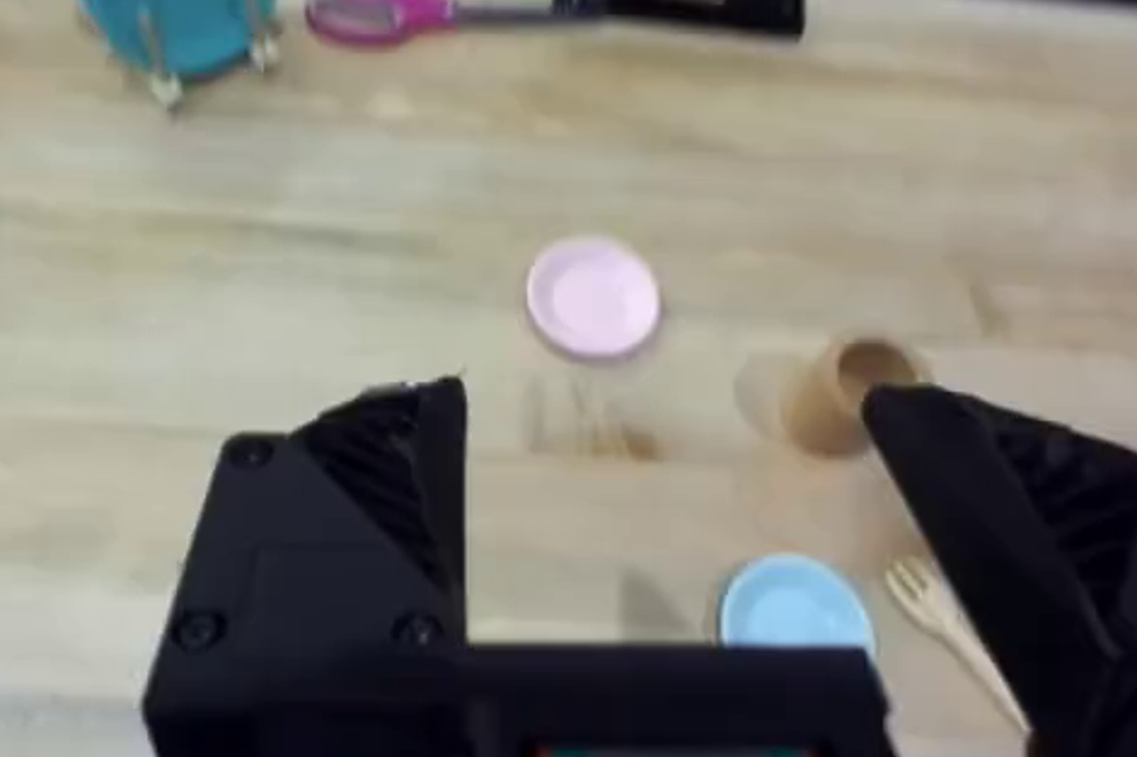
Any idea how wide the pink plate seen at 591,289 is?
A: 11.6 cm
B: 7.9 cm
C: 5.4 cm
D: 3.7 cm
B
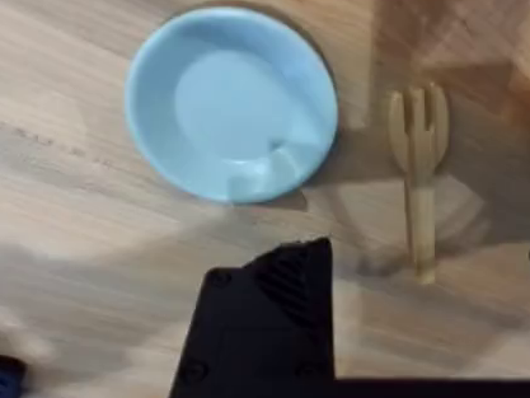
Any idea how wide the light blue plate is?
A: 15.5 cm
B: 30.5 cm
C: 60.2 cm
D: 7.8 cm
D
